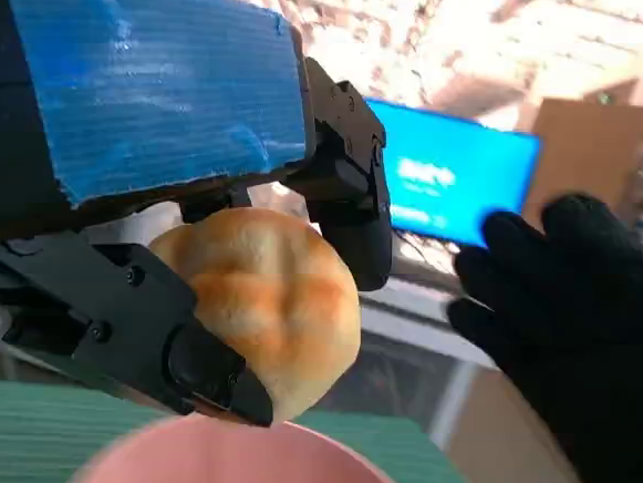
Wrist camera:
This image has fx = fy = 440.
What's the z-distance of pixel (417, 407) from the camera?
A. 0.7 meters
B. 1.4 meters
Answer: B
How far away does pixel (314, 470) sit from the point where this was shot?
A. 0.1 meters
B. 0.3 meters
Answer: B
More than 2 meters between the camera and pixel (411, 315)?
A. No
B. Yes
Answer: A
How far does the camera sit from pixel (401, 125)?
A. 0.6 meters
B. 1.2 meters
C. 0.3 meters
Answer: B
Give me the depth of pixel (441, 130).
A. 1.7 meters
B. 0.9 meters
C. 1.2 meters
Answer: C
